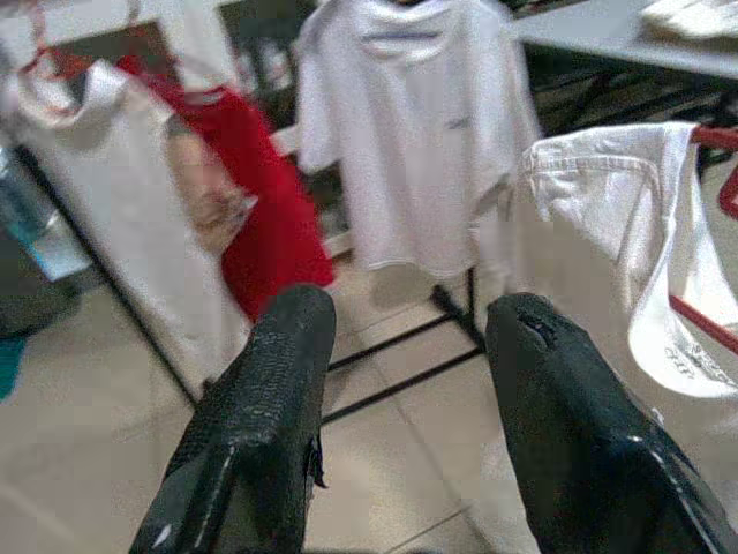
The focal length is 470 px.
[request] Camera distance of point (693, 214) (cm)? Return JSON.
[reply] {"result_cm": 26.8}
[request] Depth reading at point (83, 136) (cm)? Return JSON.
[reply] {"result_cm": 58.5}
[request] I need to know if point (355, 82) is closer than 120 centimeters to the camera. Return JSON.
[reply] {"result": true}
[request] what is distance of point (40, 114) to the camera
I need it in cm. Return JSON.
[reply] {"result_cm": 57.4}
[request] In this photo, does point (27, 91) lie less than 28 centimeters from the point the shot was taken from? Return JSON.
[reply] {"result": false}
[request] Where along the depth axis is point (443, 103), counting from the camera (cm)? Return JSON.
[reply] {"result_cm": 74.3}
